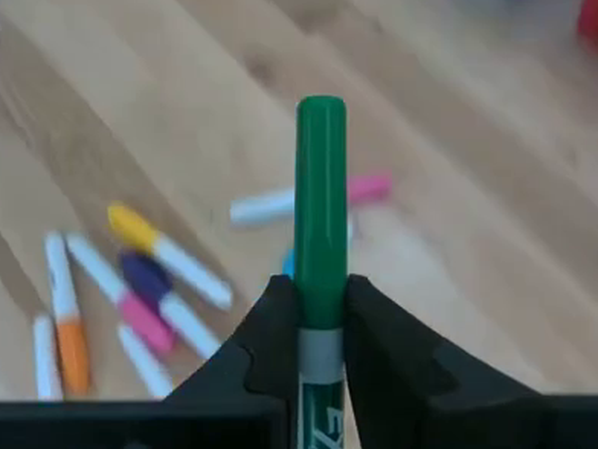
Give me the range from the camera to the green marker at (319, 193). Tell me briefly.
Roughly 9.9cm from the viewpoint.
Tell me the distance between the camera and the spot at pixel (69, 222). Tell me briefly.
28.4cm or so.
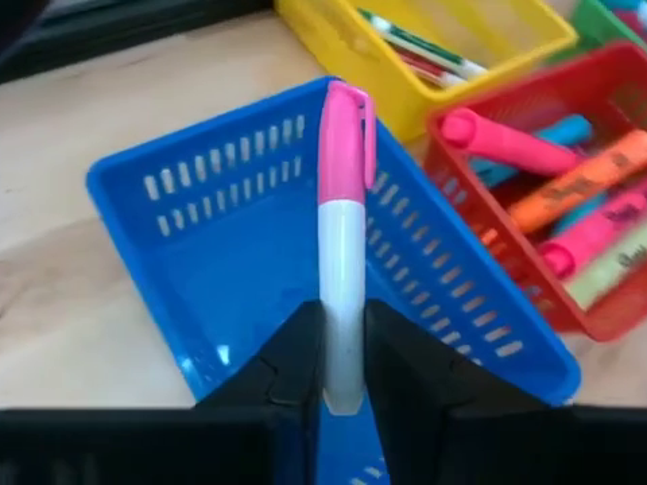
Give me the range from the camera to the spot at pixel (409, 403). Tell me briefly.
Roughly 7.4cm from the viewpoint.
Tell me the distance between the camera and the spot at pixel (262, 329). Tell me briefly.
19.0cm or so.
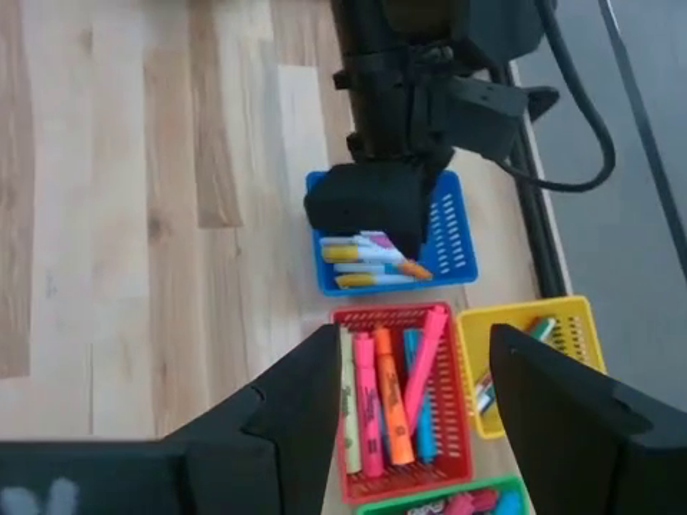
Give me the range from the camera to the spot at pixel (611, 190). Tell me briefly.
Roughly 174.6cm from the viewpoint.
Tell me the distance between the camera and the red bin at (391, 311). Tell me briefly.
40.8cm or so.
